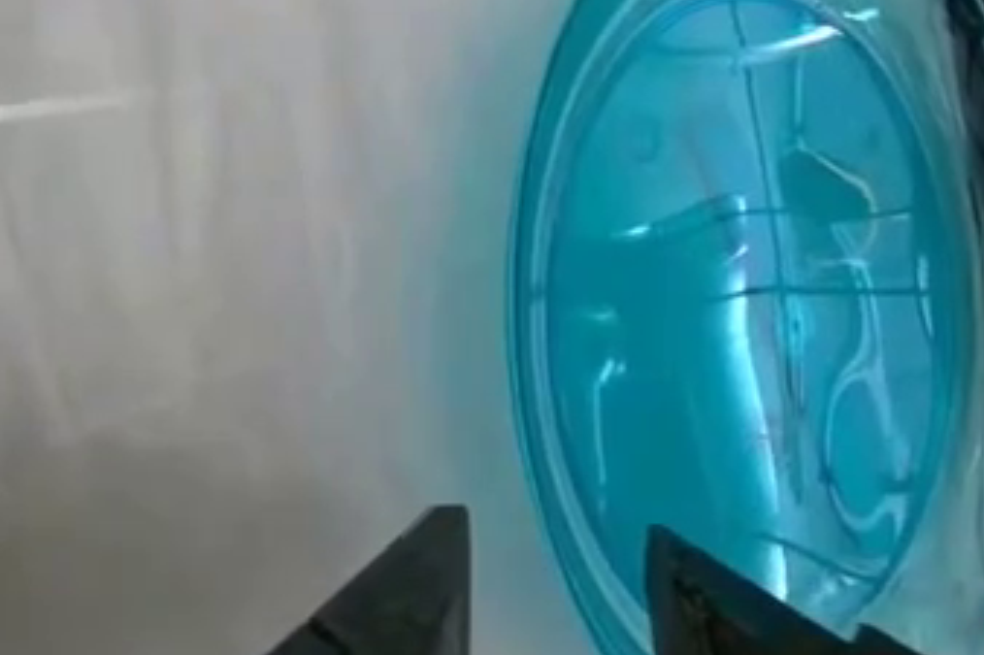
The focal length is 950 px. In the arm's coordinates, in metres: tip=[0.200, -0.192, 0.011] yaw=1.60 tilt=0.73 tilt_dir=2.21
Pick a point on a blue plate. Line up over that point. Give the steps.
Blue plate: at (781, 295)
Going straight down, the gripper lands at: (441, 517)
Error right in the image ~ 0.073 m
Error up in the image ~ 0.036 m
Image right, in the arm's axes = (cos(yaw), sin(yaw)) = (cos(1.60), sin(1.60)) = (-0.029, 1.000)
Image up, in the arm's axes = (-sin(yaw), cos(yaw)) = (-1.000, -0.029)
Move = error right * image right + error up * image up = 0.073 * (-0.029, 1.000) + 0.036 * (-1.000, -0.029) = (-0.038, 0.072) m
Goal = tip + move = (0.200, -0.192) + (-0.038, 0.072) = (0.162, -0.120) m
Distance to move = sqrt((-0.038)**2 + 0.072**2) = 0.081 m
Lined up before moving (within 0.02 m)? 0.081 >= 0.02, so no
